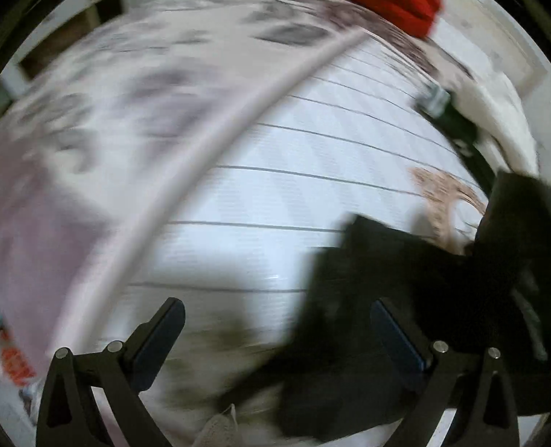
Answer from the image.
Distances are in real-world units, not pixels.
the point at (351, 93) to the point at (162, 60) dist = 34.6 centimeters
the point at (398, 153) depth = 30.9 centimeters
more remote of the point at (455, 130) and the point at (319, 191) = the point at (455, 130)
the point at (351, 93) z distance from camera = 32.4 centimeters
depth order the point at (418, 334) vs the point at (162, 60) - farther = the point at (162, 60)
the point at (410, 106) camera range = 35.7 centimeters
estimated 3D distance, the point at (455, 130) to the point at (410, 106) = 10.8 centimeters
